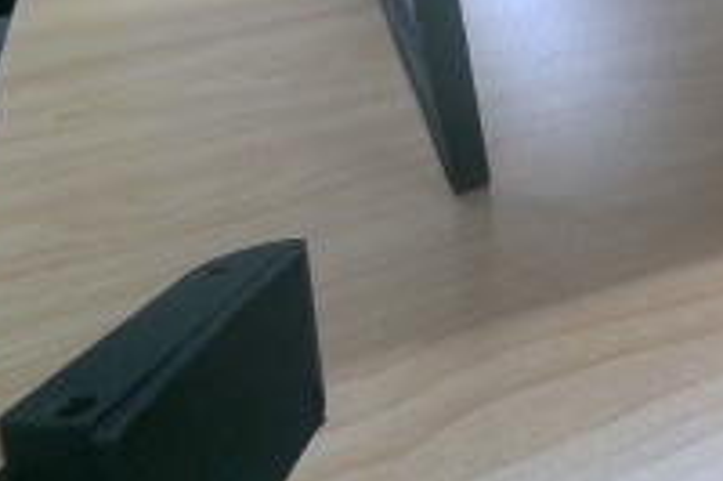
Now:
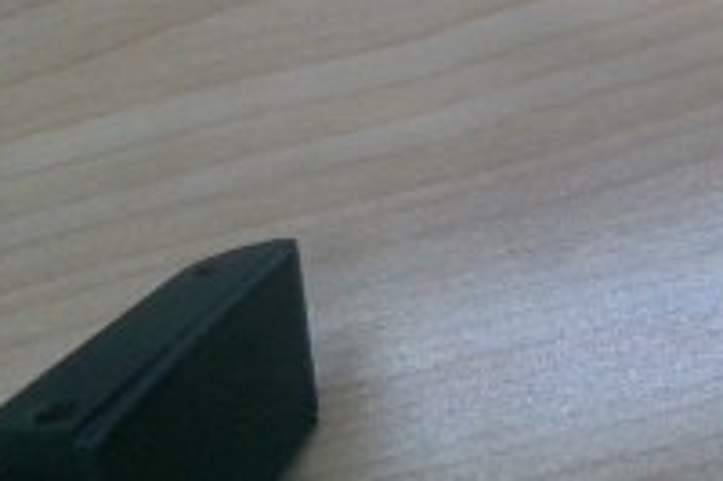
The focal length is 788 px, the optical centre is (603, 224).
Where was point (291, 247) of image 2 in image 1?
on the gripper
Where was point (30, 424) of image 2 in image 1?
on the gripper
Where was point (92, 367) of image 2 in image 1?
on the gripper
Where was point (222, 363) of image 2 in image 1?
on the gripper
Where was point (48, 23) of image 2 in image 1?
out of view
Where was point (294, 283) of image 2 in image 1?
on the gripper
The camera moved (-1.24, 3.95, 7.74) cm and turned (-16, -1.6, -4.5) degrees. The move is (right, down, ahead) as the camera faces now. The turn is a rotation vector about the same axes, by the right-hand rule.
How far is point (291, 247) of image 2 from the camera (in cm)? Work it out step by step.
Match in image 1: it moves with the camera, so can't triangulate
Depth by eye ≈ 8.3 cm
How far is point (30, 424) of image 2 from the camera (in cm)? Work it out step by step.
Match in image 1: it moves with the camera, so can't triangulate
Depth by eye ≈ 5.4 cm
